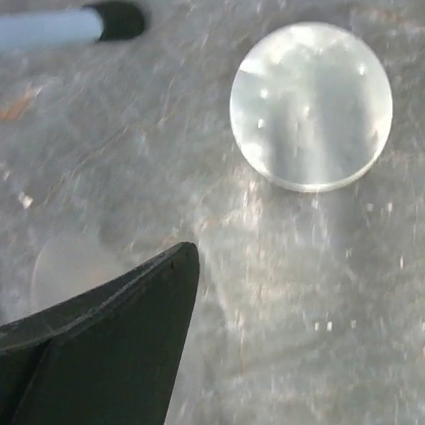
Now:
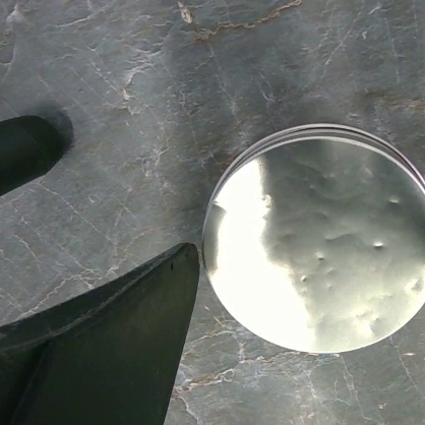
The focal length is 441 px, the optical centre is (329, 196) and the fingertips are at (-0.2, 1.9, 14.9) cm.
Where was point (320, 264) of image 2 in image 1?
[308, 115]
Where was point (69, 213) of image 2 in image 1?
[139, 76]
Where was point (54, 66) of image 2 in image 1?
out of view
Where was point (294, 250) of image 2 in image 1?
[291, 103]
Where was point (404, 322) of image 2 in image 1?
[365, 167]
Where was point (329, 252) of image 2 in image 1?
[315, 107]
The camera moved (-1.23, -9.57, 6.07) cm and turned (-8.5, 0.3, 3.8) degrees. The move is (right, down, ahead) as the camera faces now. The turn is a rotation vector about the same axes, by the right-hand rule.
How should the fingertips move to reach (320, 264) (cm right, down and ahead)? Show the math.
Same point in image 1: (308, 115)
Lens distortion: small
Without the rotation = (308, 115) rotated by (8.5, -0.3, -3.8) degrees = (297, 47)
Parallax in y = 47 - 264 = -217 px
Pixels from centre = 47 - 196 = -149 px
Depth = (focal length * move down - pixels from centre * move ahead) / parallax = (441 * (-9.57) - (-149) * 6.07) / (-217) = (-4220.37 - (-904.43)) / (-217) = -3315.94 / (-217) = 15.3 cm
Right of the camera = (x - centre x) * depth / focal length = (320 - 329) * 15.3 / 441 = -0.3 cm
Down from the camera = (y - centre y) * depth / focal length = (264 - 196) * 15.3 / 441 = 2.4 cm
Offset = (right, down, depth) - fingertips = (-0.3, 2.4, 15.3) - (-0.2, 1.9, 14.9) = (-0.1, 0.5, 0.4) cm
Between the fingers? yes
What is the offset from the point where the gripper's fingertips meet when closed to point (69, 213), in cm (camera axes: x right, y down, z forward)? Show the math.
Same point in image 1: (139, 76)
Lens distortion: small
Without the rotation = (139, 76) rotated by (8.5, -0.3, -3.8) degrees = (116, 16)
Parallax in y = 16 - 213 = -197 px
Pixels from centre = 16 - 196 = -180 px
Depth = (focal length * move down - pixels from centre * move ahead) / parallax = (441 * (-9.57) - (-180) * 6.07) / (-197) = (-4220.37 - (-1092.6)) / (-197) = -3127.77 / (-197) = 15.9 cm
Right of the camera = (x - centre x) * depth / focal length = (69 - 329) * 15.9 / 441 = -9.4 cm
Down from the camera = (y - centre y) * depth / focal length = (213 - 196) * 15.9 / 441 = 0.6 cm
Offset = (right, down, depth) - fingertips = (-9.4, 0.6, 15.9) - (-0.2, 1.9, 14.9) = (-9.2, -1.3, 1.0) cm
Between the fingers? no
